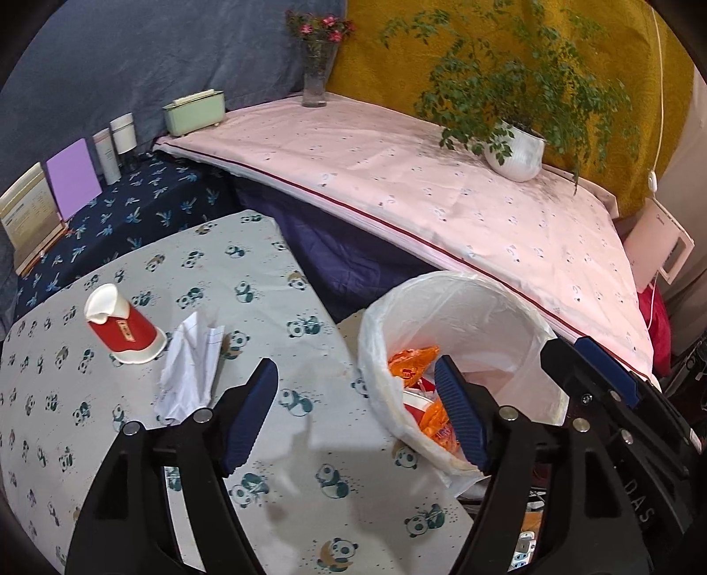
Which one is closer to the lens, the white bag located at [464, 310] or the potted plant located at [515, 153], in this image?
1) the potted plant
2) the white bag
2) the white bag
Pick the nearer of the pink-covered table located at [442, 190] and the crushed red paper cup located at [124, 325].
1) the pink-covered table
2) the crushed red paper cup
2) the crushed red paper cup
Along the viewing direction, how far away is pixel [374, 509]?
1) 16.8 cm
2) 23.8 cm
1) 16.8 cm
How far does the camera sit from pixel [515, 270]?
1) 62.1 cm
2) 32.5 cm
2) 32.5 cm
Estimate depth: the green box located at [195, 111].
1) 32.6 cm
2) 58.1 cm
2) 58.1 cm
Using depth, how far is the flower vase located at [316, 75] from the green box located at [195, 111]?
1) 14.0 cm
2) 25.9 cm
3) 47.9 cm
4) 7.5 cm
3) 47.9 cm
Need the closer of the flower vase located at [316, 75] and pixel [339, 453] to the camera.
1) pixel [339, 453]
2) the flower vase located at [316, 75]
1) pixel [339, 453]
